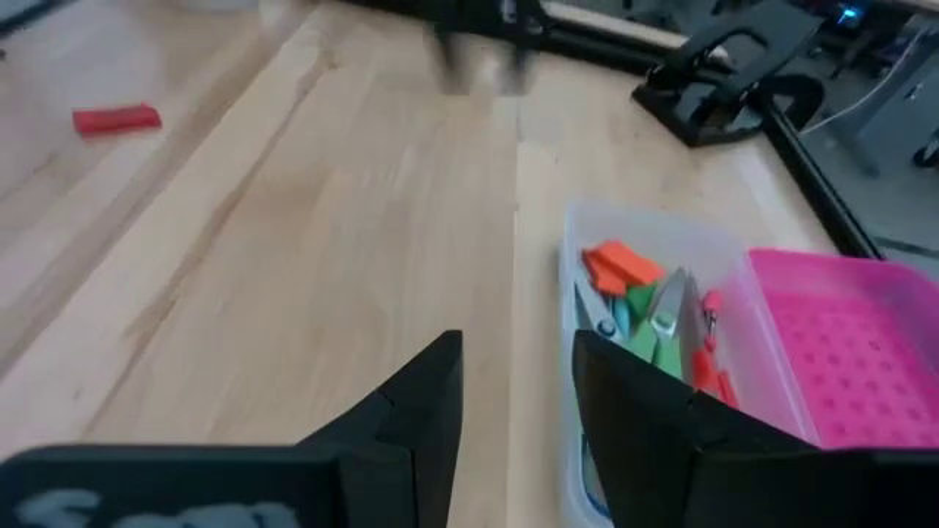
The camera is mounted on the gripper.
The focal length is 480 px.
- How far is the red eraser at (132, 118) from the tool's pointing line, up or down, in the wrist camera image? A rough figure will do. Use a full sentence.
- In the wrist view, the vertical jog that puts the tool tip in line with the red eraser at (132, 118) is 38 millimetres up.
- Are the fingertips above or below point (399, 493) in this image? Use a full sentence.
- The fingertips appear above point (399, 493) in the image.
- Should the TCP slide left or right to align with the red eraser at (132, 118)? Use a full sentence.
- In the photo, the red eraser at (132, 118) is found to the left of the gripper.
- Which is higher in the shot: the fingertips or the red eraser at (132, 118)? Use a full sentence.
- The red eraser at (132, 118) is higher in the shot.
